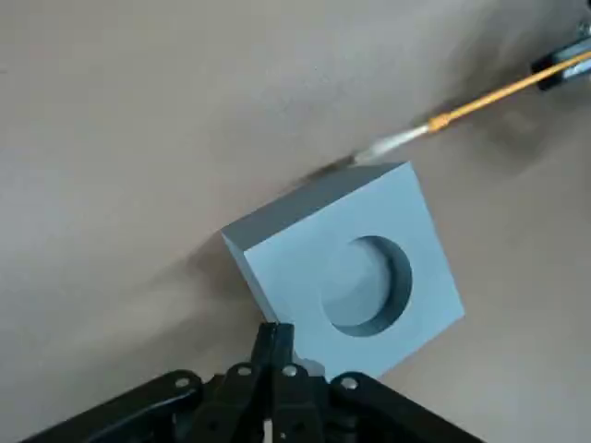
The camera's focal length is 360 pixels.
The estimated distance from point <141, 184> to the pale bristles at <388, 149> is 16.1 centimetres.
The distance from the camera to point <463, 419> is 30.2 centimetres.
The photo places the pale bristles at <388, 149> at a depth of 24.8 centimetres.
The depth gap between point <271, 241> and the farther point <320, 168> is 8.3 centimetres.
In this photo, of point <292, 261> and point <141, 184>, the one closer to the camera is point <292, 261>.
